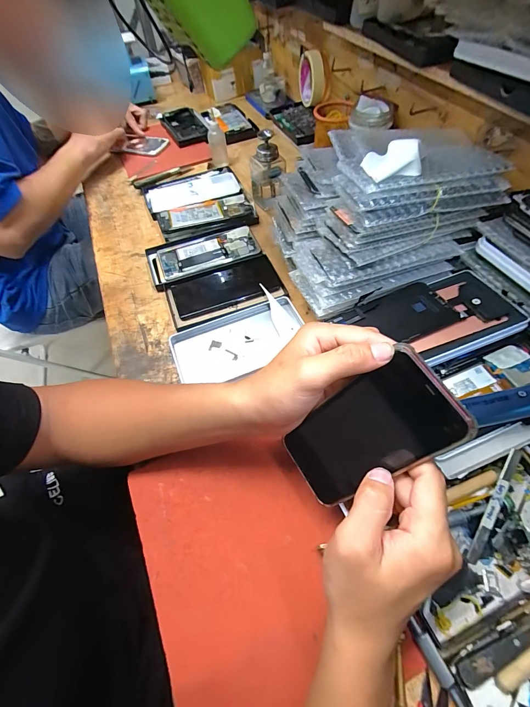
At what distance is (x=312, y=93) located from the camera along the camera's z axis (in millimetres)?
696

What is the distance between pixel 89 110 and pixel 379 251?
0.946m

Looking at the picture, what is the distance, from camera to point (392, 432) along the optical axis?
235 mm

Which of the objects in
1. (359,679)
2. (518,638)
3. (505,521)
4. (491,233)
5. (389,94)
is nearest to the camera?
(359,679)

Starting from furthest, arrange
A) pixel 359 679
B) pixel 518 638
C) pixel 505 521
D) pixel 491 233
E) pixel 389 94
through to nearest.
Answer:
pixel 389 94 > pixel 491 233 > pixel 505 521 > pixel 518 638 > pixel 359 679

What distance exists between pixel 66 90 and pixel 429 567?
1.126 metres

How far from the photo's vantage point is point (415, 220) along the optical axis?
0.346 metres

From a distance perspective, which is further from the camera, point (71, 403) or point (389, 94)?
point (389, 94)

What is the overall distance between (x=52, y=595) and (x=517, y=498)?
1.716 feet

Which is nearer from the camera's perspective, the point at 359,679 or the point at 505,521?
the point at 359,679

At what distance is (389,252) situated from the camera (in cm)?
35.8

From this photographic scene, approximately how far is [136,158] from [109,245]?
30.1 centimetres

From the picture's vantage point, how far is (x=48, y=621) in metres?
0.353

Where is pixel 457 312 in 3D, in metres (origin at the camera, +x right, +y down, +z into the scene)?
(0.224, -0.048, 0.361)

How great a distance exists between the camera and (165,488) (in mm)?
327

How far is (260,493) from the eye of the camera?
0.323 meters

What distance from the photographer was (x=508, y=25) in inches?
10.87

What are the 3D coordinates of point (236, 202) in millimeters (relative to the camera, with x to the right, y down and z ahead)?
(-53, -279, 574)

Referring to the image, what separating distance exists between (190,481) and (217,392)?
12.3cm

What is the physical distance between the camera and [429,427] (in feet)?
0.709

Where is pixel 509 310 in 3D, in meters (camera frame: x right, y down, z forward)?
(0.278, -0.048, 0.352)

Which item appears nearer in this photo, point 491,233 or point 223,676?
point 223,676

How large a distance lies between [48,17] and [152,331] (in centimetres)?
65.3
